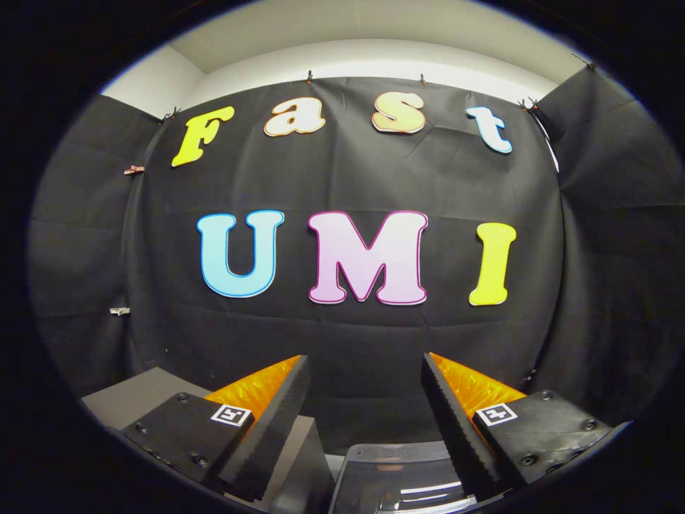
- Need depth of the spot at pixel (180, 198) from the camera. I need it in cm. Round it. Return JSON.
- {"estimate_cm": 79}
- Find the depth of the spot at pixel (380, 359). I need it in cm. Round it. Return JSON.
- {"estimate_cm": 72}
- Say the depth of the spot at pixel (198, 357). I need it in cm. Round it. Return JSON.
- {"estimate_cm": 77}
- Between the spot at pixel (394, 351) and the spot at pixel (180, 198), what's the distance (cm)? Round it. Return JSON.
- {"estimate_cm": 109}
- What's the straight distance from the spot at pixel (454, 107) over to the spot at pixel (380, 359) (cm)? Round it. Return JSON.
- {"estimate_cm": 118}
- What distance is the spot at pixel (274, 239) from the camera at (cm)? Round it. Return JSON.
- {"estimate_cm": 75}
